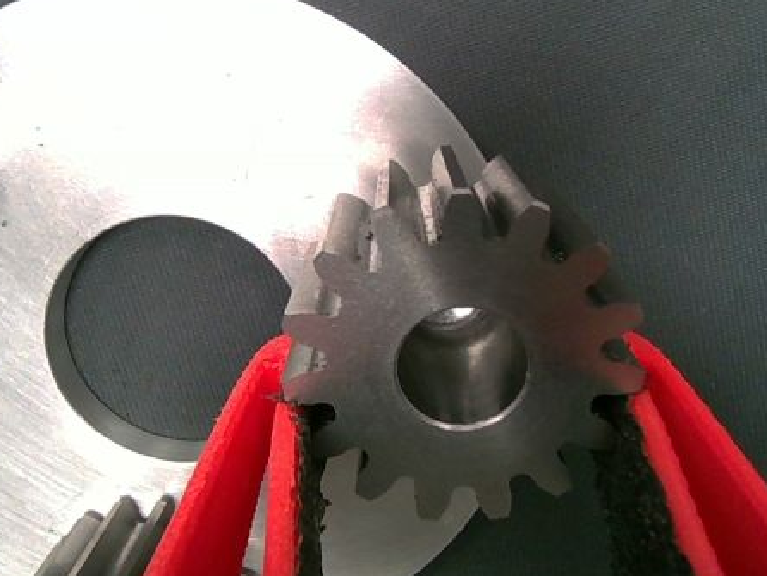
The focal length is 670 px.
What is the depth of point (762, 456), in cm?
13.9
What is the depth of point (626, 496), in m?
0.074
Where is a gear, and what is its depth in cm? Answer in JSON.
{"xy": [461, 349], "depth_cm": 8.6}
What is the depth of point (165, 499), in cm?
13.0
